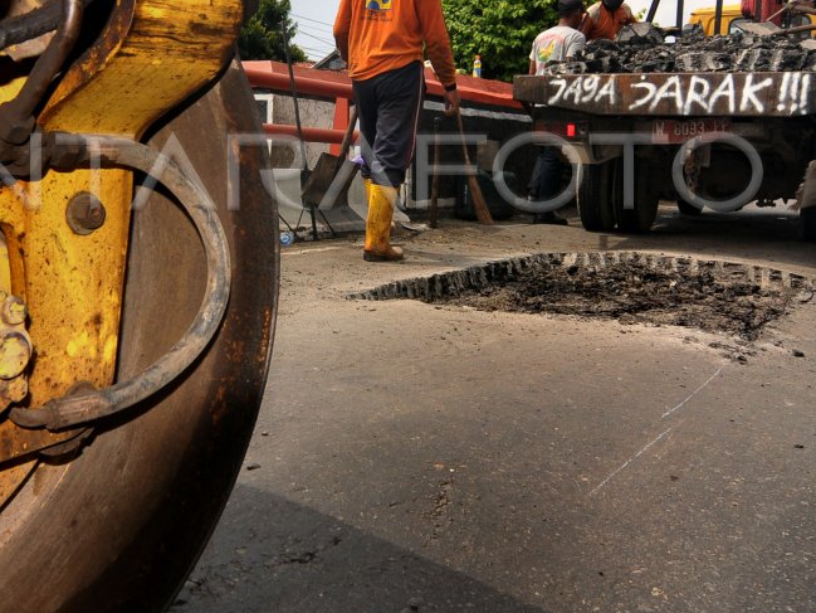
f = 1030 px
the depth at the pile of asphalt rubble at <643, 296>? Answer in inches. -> roughly 162.5 in
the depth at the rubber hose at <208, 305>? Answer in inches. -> roughly 58.8 in
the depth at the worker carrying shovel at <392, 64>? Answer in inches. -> roughly 184.9 in
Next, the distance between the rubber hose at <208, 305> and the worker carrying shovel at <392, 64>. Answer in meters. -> roughly 3.315 m
